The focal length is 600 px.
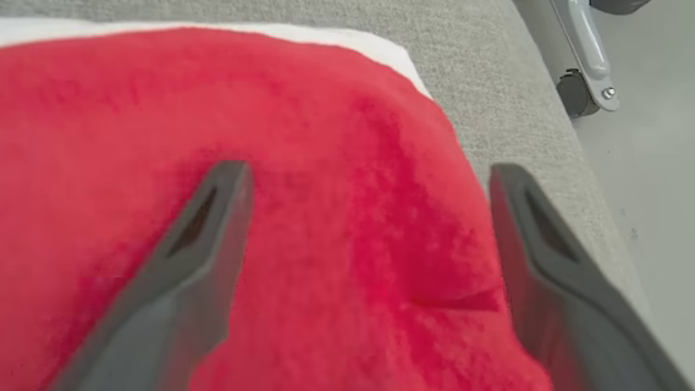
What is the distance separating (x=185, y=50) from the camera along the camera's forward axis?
118 millimetres

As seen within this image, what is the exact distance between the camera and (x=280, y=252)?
0.118 metres

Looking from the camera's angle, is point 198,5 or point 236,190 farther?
point 198,5

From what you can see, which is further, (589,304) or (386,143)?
(386,143)

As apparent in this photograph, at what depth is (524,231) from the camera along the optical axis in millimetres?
87

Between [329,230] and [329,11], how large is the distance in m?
0.108

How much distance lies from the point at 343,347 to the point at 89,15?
11.0 centimetres

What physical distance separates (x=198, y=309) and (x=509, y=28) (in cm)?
22.1

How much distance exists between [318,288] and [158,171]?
0.038 m

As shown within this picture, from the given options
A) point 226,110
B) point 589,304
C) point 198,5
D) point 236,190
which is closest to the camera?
point 589,304

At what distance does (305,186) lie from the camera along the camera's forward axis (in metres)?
0.121

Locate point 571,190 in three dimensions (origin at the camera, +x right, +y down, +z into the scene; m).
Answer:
(0.081, -0.002, 0.221)

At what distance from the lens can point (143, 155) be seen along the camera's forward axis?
11.4 cm

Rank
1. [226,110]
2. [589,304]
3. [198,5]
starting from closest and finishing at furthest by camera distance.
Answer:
[589,304] → [226,110] → [198,5]

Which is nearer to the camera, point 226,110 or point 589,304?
point 589,304

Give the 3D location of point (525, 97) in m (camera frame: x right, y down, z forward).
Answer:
(0.071, -0.039, 0.238)

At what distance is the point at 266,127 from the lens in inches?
4.70

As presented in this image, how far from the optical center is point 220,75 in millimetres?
118

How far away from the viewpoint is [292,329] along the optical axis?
0.379 ft

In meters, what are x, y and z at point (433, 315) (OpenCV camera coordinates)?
(0.018, 0.025, 0.130)

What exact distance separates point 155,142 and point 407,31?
0.131 m

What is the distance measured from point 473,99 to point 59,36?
0.148 meters

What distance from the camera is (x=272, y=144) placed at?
0.119m
